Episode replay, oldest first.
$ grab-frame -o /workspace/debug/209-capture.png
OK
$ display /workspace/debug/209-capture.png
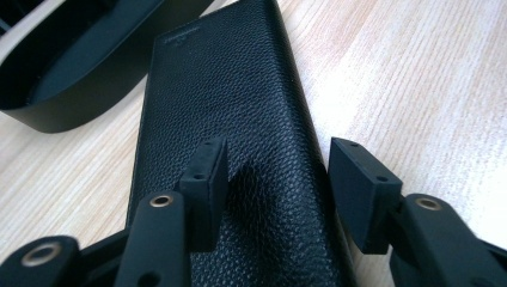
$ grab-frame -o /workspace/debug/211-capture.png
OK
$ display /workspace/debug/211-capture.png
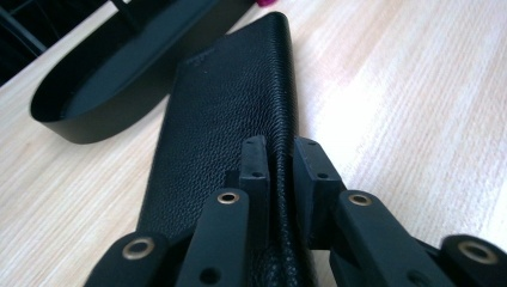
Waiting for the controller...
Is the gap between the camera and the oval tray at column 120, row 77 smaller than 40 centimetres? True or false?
True
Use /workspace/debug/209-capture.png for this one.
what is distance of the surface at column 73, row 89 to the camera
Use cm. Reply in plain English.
The surface at column 73, row 89 lies at roughly 17.8 centimetres from the camera.
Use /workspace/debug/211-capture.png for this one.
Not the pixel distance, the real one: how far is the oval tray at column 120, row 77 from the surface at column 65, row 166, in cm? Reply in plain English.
The estimated distance from the surface at column 65, row 166 to the oval tray at column 120, row 77 is 11.1 centimetres.
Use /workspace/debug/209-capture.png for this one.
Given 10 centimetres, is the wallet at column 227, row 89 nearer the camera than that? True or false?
False
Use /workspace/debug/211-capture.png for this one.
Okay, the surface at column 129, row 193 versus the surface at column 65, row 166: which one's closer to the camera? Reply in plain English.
Depth-wise, of the surface at column 129, row 193 and the surface at column 65, row 166, the nearer is the surface at column 129, row 193.
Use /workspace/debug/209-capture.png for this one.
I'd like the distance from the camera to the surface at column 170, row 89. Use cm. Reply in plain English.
Relative to the camera, the surface at column 170, row 89 sits at a depth of 15.5 centimetres.
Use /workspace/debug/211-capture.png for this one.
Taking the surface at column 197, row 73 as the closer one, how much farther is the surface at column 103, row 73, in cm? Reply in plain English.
Along the depth axis, the surface at column 103, row 73 lies beyond the surface at column 197, row 73 by 10.4 centimetres.
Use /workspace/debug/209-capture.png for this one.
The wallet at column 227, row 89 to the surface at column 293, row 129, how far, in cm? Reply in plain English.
The distance from the wallet at column 227, row 89 to the surface at column 293, row 129 is 4.8 centimetres.
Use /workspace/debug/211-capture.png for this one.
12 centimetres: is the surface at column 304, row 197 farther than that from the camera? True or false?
False
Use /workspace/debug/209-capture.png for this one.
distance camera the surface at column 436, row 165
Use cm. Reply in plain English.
Seen from the camera, the surface at column 436, row 165 lies at a depth of 10.3 centimetres.
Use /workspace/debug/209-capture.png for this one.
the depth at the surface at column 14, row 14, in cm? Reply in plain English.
The distance between the lens and the surface at column 14, row 14 is 130.3 centimetres.
